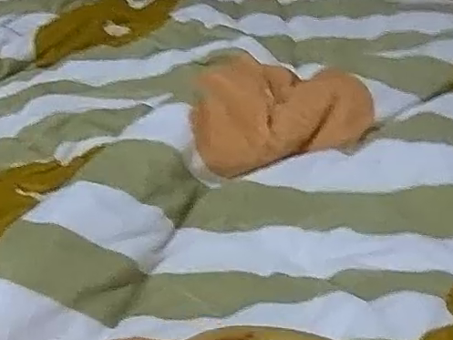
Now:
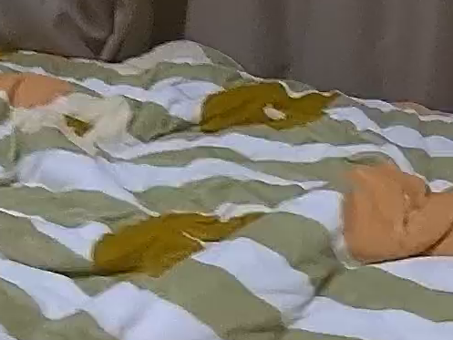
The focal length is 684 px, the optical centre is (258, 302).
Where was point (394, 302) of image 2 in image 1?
[269, 217]
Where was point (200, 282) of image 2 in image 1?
[33, 246]
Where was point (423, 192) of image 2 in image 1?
[288, 82]
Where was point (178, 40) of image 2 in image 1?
out of view
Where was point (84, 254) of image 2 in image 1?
out of view
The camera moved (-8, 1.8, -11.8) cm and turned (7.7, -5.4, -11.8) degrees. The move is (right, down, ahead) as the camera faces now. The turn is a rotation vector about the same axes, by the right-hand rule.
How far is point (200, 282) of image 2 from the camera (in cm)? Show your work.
In image 1: (33, 246)
Lens distortion: too large to triangulate
Depth by eye ≈ 74.7 cm
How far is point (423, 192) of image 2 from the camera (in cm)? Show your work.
In image 1: (288, 82)
Lens distortion: too large to triangulate
Depth by eye ≈ 95.6 cm
